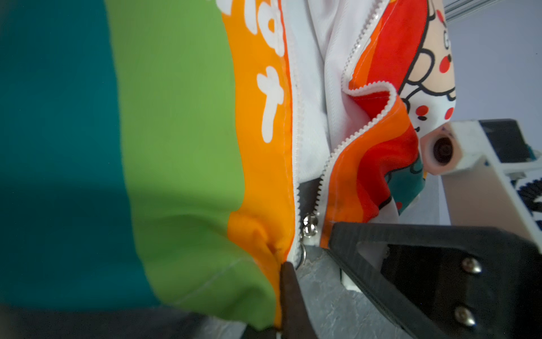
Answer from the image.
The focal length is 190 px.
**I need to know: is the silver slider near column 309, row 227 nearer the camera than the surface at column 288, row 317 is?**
No

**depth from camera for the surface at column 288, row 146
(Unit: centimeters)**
Around 10.5 cm.

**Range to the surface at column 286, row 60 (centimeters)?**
The depth is 10.3 cm.

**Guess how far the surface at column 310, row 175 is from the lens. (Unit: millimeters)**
About 130 mm from the camera.

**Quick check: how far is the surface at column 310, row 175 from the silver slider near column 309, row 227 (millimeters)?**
About 34 mm, straight-line.

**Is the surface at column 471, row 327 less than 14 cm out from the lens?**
Yes

